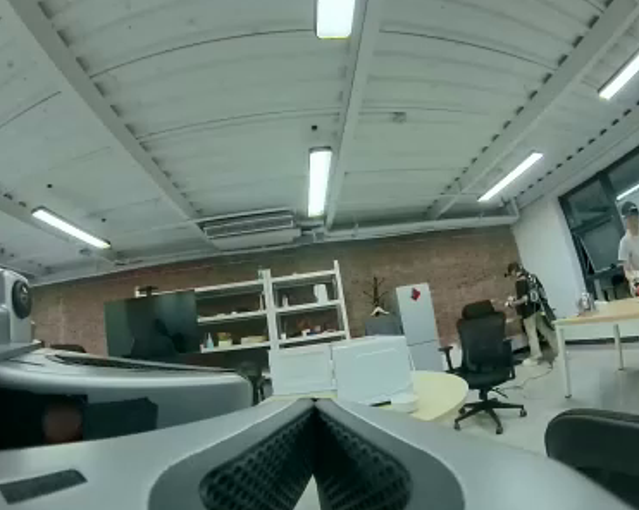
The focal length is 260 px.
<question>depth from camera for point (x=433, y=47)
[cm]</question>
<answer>Around 159.4 cm.</answer>
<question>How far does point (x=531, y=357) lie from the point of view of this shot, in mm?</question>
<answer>That's 3105 mm.</answer>
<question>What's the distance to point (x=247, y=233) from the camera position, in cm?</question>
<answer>365.6 cm from the camera.</answer>
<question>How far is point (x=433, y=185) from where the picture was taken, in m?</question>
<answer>Roughly 3.695 m.</answer>
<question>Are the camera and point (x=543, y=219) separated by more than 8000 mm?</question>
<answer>no</answer>
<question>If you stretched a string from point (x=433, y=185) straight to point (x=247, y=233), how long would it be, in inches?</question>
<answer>About 111.5 in apart.</answer>
